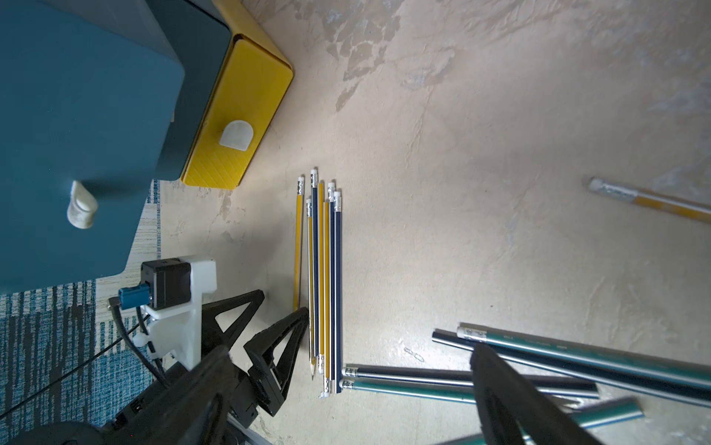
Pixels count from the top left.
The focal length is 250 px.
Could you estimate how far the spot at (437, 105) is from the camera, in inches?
Its depth is about 7.9 in.

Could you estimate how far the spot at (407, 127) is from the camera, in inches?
Its depth is about 8.5 in.

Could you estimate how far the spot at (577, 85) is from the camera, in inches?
Its depth is about 5.9 in.

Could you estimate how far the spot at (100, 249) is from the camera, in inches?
Its depth is about 7.2 in.

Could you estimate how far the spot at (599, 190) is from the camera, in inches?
Its depth is about 5.6 in.

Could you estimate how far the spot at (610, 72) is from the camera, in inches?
Its depth is about 5.5 in.

